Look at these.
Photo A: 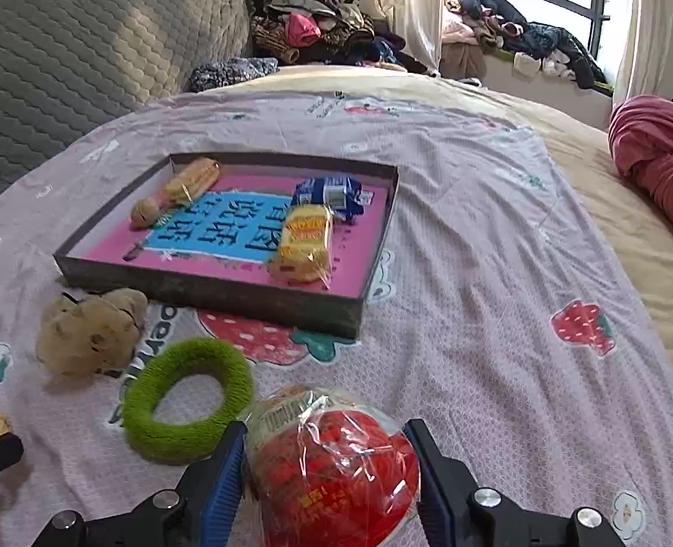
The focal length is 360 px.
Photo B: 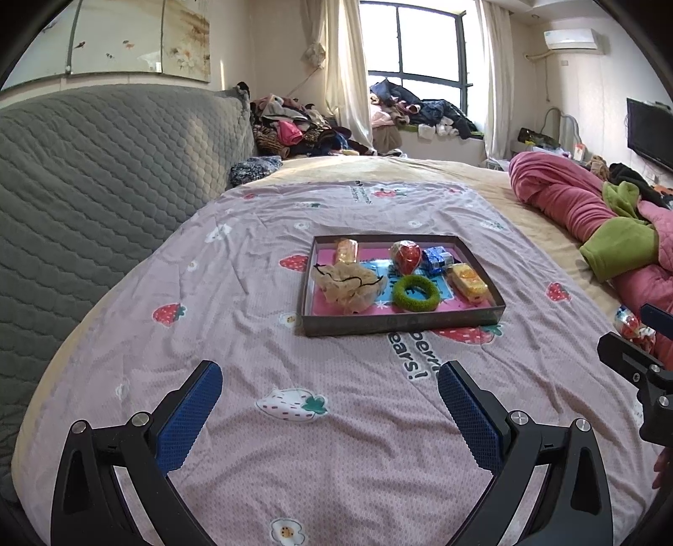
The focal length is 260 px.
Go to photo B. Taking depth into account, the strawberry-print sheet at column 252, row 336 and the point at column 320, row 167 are 116.9 centimetres apart.
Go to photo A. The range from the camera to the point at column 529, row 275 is 29.4 centimetres.
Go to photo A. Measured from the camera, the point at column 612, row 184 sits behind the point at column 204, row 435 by 41.3 centimetres.
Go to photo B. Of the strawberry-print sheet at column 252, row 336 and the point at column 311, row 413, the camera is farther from the strawberry-print sheet at column 252, row 336.
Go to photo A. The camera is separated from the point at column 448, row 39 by 201.0 centimetres.
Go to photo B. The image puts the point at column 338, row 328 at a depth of 34.4 centimetres.
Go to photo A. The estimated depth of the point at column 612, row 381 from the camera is 20.0 centimetres.
